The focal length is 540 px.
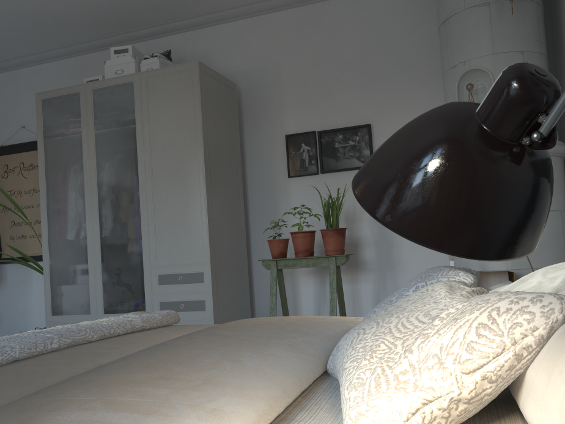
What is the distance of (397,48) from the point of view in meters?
4.06

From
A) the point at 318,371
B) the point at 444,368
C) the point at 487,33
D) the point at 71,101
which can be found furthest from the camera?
the point at 71,101

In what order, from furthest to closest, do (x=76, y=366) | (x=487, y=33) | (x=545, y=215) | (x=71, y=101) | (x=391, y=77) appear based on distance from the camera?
(x=71, y=101), (x=391, y=77), (x=487, y=33), (x=76, y=366), (x=545, y=215)

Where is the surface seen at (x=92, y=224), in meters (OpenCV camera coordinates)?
(-1.41, 0.09, 4.03)

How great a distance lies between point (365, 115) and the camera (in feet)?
13.5

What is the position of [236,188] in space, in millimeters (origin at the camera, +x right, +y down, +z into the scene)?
(-355, -183, 4196)

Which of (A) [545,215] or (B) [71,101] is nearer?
(A) [545,215]

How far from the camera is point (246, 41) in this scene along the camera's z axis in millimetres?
4493

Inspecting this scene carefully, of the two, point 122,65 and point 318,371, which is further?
point 122,65

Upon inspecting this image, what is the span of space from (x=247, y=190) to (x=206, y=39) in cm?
134

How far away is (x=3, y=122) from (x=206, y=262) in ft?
9.90

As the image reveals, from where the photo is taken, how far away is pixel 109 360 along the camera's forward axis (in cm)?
147

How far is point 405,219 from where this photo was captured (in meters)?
0.39

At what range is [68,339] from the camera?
169 cm

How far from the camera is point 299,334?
4.53 feet

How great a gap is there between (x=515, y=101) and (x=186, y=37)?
4.66 metres

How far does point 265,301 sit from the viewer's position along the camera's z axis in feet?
14.2

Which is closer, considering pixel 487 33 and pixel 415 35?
pixel 487 33

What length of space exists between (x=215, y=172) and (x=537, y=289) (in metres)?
3.00

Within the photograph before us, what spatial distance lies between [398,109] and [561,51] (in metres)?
1.12

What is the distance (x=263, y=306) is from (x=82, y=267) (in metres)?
2.96

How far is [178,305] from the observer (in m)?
3.76

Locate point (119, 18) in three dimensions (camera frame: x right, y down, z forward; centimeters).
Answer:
(-134, -159, 453)
